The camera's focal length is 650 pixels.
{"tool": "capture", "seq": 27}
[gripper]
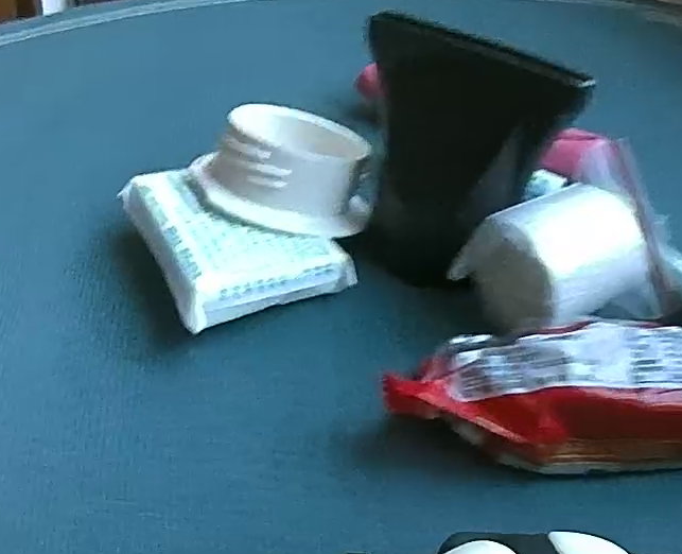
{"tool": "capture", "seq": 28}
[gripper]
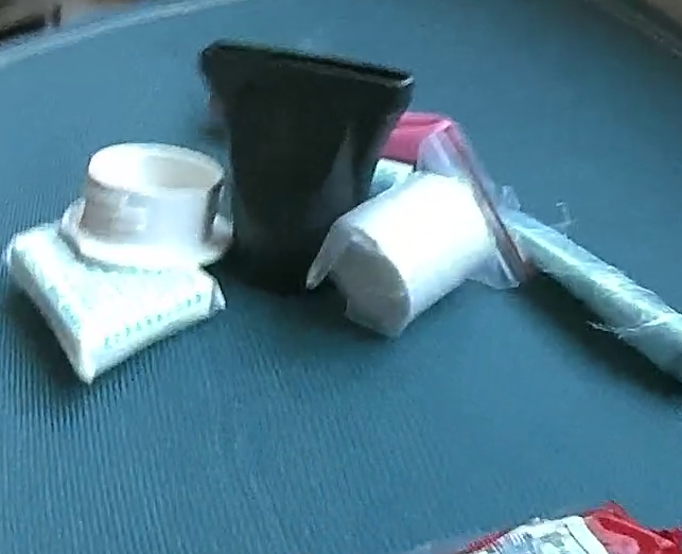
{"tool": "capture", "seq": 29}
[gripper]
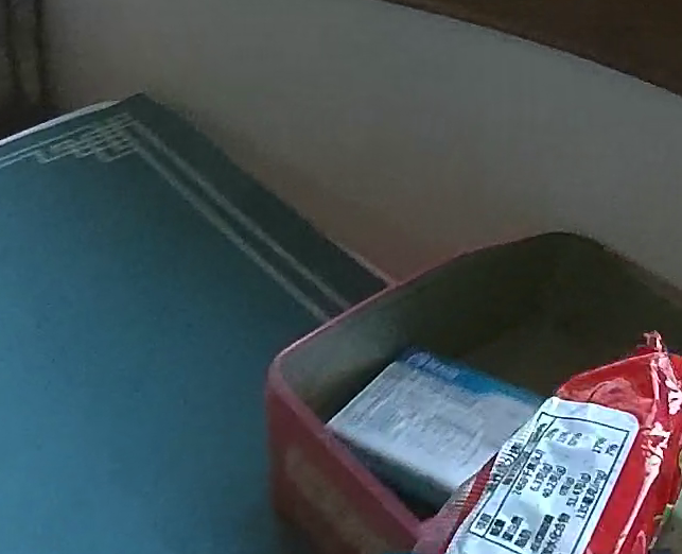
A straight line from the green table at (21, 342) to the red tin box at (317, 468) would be 199 millimeters long.
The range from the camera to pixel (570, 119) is 273 millimeters.
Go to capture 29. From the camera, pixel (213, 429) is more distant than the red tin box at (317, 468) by 75 millimeters.
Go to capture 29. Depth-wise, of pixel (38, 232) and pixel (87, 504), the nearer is pixel (87, 504).
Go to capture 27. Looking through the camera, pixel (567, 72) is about 162 millimeters away.
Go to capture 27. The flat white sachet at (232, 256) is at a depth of 188 millimeters.
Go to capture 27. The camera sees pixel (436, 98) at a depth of 180 millimeters.
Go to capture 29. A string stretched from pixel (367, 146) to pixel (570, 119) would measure 134 millimeters.
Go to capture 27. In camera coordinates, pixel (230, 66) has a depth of 342 millimeters.
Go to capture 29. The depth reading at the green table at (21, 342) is 306 millimeters.
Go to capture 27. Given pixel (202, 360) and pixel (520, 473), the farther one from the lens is pixel (202, 360).
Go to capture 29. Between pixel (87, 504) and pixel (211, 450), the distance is 56 millimeters.
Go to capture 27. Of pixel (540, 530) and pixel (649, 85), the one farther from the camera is pixel (649, 85).
